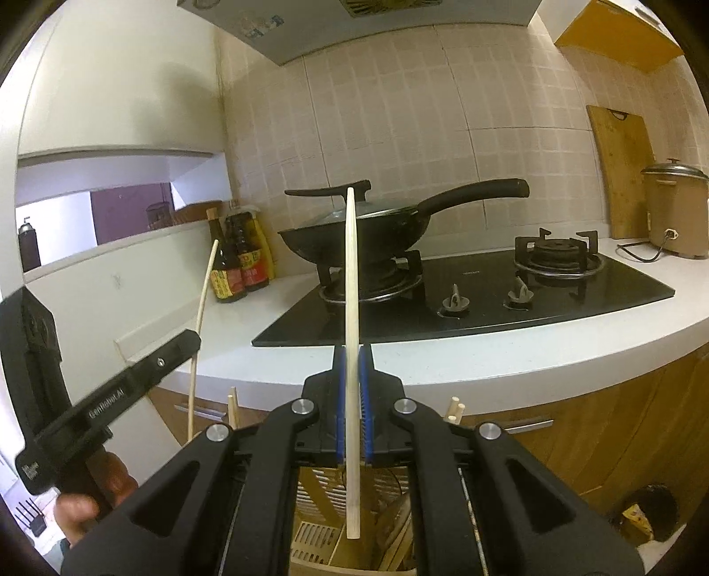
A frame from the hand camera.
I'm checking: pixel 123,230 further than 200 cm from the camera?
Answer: No.
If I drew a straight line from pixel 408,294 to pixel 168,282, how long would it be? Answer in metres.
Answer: approx 0.595 m
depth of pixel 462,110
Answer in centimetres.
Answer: Somewhere near 62.6 cm.
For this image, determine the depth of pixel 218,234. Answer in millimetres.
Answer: About 704 mm.
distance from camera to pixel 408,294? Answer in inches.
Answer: Maybe 19.1 in.
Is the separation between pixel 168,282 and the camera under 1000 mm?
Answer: Yes.
